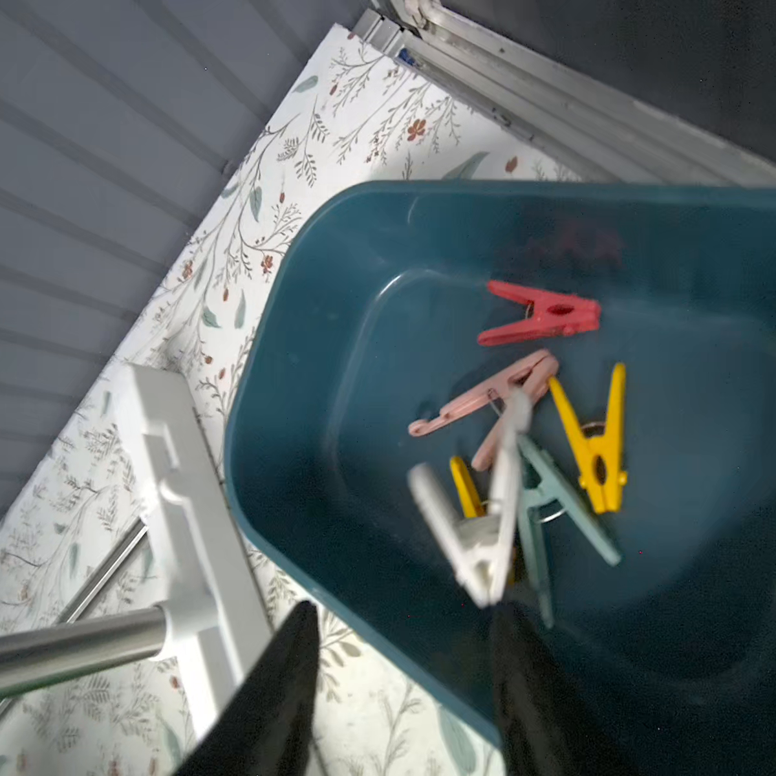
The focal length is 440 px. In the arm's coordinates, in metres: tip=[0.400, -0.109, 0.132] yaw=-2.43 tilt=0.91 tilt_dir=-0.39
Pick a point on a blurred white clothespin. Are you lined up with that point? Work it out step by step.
Blurred white clothespin: at (480, 531)
Where the gripper would land if lowered straight down: (539, 587)
Gap right in the image ≈ -0.014 m
Gap up in the image ≈ 0.020 m
Image right, in the arm's axes = (cos(yaw), sin(yaw)) = (cos(-2.43), sin(-2.43)) = (-0.757, -0.653)
Image up, in the arm's axes = (-sin(yaw), cos(yaw)) = (0.653, -0.757)
Move = gap right * image right + gap up * image up = -0.014 * (-0.757, -0.653) + 0.020 * (0.653, -0.757) = (0.024, -0.006) m
New position = tip + move = (0.400, -0.109) + (0.024, -0.006) = (0.424, -0.115) m
Distance to move = sqrt(0.024^2 + (-0.006)^2) = 0.025 m
Lined up (within 0.02 m)? 0.025 >= 0.02, so no
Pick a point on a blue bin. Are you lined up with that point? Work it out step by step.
Blue bin: at (279, 335)
Where the gripper would land if lowered straight down: (539, 587)
Gap right in the image ≈ -0.114 m
Gap up in the image ≈ 0.111 m
Image right, in the arm's axes = (cos(yaw), sin(yaw)) = (cos(-2.43), sin(-2.43)) = (-0.757, -0.653)
Image up, in the arm's axes = (-sin(yaw), cos(yaw)) = (0.653, -0.757)
Move = gap right * image right + gap up * image up = -0.114 * (-0.757, -0.653) + 0.111 * (0.653, -0.757) = (0.159, -0.010) m
New position = tip + move = (0.400, -0.109) + (0.159, -0.010) = (0.559, -0.119) m
Distance to move = sqrt(0.159^2 + (-0.010)^2) = 0.159 m
Lined up (within 0.02 m)? 0.159 >= 0.02, so no
